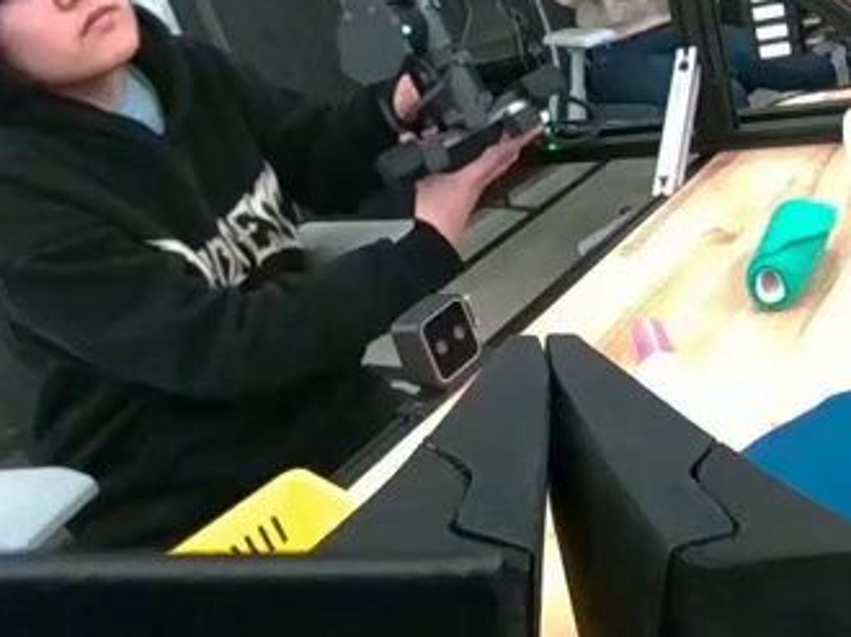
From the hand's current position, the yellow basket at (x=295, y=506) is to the left.
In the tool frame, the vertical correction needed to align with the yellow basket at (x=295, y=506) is 0.18 m down.
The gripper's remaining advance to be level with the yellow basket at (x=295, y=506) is 0.21 m.
